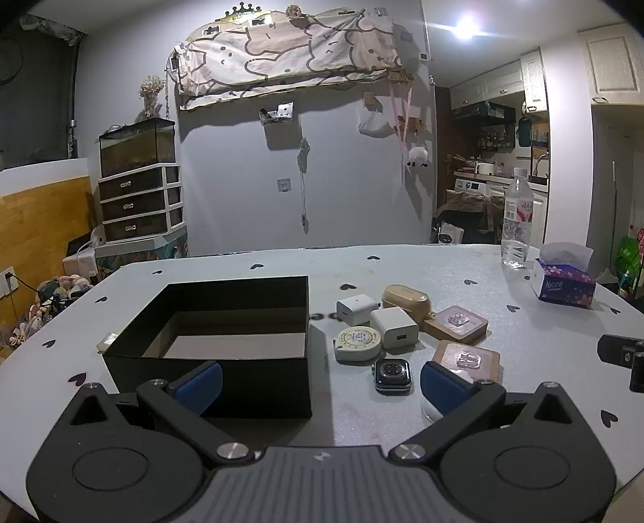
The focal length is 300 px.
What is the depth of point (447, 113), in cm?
281.3
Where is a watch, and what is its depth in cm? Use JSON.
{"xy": [393, 374], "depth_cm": 28.4}
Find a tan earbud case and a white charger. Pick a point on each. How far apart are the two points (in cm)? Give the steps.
Tan earbud case: at (407, 298), depth ≈ 38.5 cm
White charger: at (356, 309), depth ≈ 38.8 cm
Gap across the image ≈ 6.8 cm
Depth gap = 38.8 − 38.5 = 0.3 cm
Straight-line distance = √(gap across the image² + depth gap²) = √(6.8² + 0.3²) = 6.8 cm
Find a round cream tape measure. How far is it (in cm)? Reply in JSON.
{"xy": [358, 342], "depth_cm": 33.3}
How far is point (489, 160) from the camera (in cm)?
283.3
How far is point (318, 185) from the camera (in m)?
1.227
